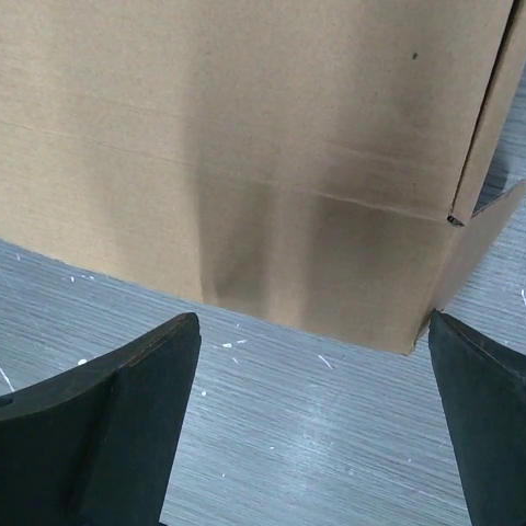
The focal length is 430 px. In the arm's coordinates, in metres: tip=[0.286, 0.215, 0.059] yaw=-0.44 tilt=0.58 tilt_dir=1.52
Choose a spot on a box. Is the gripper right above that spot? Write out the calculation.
Box: at (270, 159)
Spot straight below the gripper: (310, 319)
Gap right in the image ≈ -0.006 m
Gap up in the image ≈ 0.056 m
Image right, in the arm's axes = (cos(yaw), sin(yaw)) = (cos(-0.44), sin(-0.44)) = (0.905, -0.426)
Image up, in the arm's axes = (-sin(yaw), cos(yaw)) = (0.426, 0.905)
Move = gap right × image right + gap up × image up = -0.006 × (0.905, -0.426) + 0.056 × (0.426, 0.905) = (0.018, 0.053) m
Goal = tip + move = (0.286, 0.215) + (0.018, 0.053) = (0.304, 0.268) m
Distance to move = √(0.018² + 0.053²) = 0.056 m
Lined up (within 0.02 m)? 0.056 ≥ 0.02, so no
